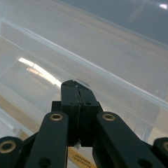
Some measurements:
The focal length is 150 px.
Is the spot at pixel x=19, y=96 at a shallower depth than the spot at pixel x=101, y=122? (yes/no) no
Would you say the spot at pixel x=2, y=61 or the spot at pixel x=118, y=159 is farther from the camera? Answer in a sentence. I'd go with the spot at pixel x=2, y=61.
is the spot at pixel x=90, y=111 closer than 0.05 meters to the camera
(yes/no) no
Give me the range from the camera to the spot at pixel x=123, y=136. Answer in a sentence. The depth is 0.065 meters.
